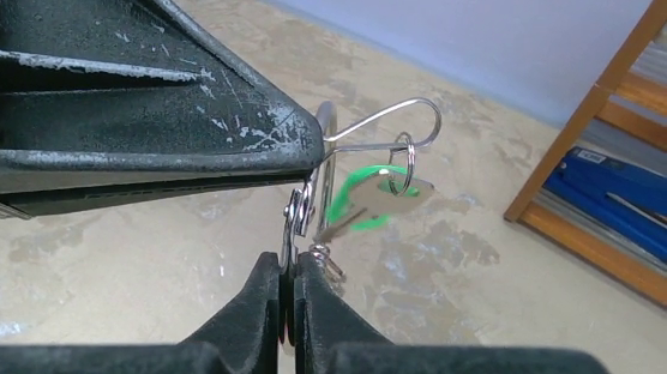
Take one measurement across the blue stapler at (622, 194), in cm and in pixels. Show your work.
Actual size: about 5.4 cm
Edges: (604, 225), (640, 167)
Size in the image = sqrt((640 - 604)^2 + (225 - 167)^2) = 68 px
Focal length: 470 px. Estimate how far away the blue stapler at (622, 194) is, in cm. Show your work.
Distance from the camera = focal length * actual size / size in the image = 470 * 5.4 / 68 = 37.3 cm
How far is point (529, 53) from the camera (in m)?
0.482
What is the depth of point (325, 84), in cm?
50.8
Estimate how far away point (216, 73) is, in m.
0.113
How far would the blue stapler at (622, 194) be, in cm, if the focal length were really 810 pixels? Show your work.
Distance from the camera = focal length * actual size / size in the image = 810 * 5.4 / 68 = 64.3 cm
